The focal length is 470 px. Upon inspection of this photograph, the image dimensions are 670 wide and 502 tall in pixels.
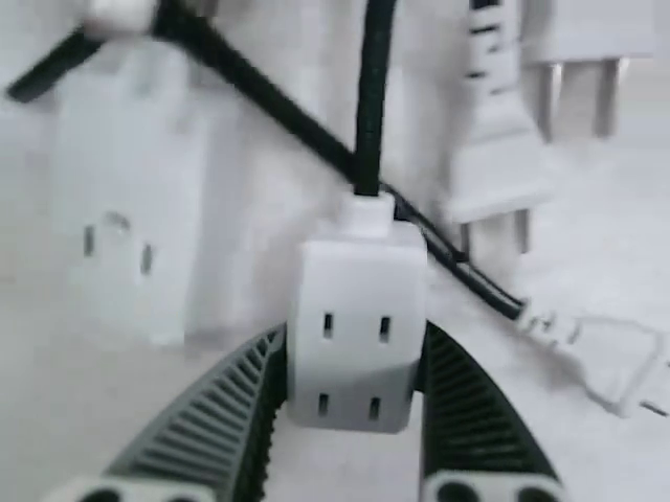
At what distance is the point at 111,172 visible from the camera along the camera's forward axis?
8.9 cm

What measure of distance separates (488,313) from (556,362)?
2.4 centimetres

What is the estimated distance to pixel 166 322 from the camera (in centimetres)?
10.2

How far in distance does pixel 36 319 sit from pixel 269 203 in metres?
0.06

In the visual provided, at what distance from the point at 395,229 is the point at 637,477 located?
0.12 m

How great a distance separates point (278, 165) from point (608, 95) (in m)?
0.07

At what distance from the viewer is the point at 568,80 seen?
93 millimetres

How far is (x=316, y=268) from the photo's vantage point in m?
0.10

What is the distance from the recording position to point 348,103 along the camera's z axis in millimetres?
93

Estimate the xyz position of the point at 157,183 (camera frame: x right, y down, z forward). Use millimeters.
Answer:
(-31, -12, 90)

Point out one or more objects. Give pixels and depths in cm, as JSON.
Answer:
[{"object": "outlet socket", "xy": [356, 299], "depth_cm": 9.7}]

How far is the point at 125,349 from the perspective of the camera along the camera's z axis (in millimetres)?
111

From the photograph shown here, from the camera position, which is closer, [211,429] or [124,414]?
[211,429]

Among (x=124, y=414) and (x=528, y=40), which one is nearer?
(x=528, y=40)

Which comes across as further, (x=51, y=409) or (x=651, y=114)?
(x=51, y=409)

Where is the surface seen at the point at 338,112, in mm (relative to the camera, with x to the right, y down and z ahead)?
(3, -26, 94)

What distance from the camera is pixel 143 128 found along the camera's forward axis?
8.5cm

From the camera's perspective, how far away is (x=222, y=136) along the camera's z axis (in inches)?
3.56
